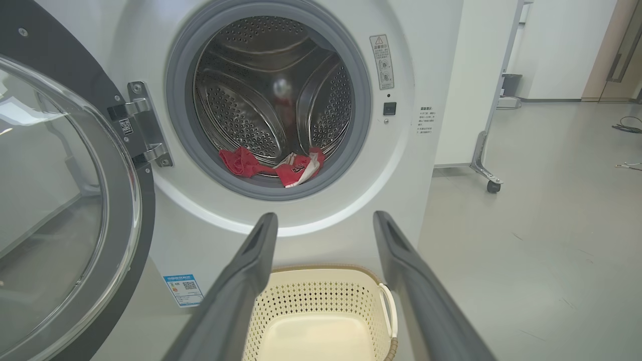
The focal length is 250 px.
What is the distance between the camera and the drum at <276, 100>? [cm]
72.9 cm or so.
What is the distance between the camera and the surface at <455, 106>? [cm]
109.1 cm or so.
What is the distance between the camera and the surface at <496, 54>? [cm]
98.3 cm or so.
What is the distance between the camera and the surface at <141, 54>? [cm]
36.0 cm or so.
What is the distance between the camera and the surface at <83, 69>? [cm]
28.8 cm or so.
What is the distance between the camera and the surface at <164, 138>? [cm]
42.4 cm or so.
